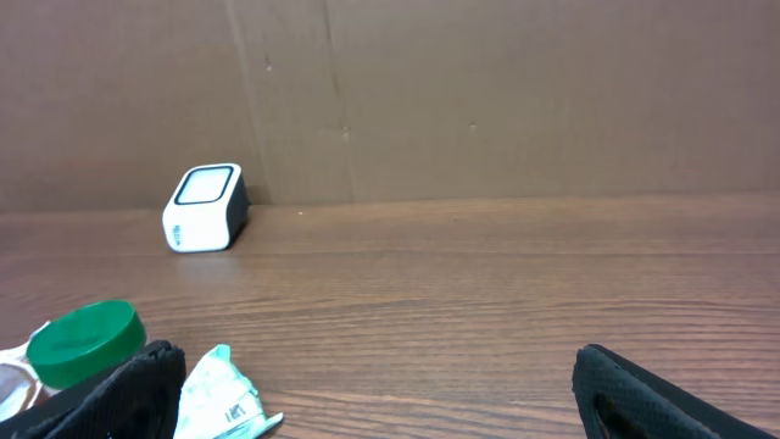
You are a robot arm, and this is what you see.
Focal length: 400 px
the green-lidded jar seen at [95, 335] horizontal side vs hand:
left
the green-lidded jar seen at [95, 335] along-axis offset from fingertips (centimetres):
14.2
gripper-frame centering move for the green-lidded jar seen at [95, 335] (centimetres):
20.5 to the left and 11.8 down
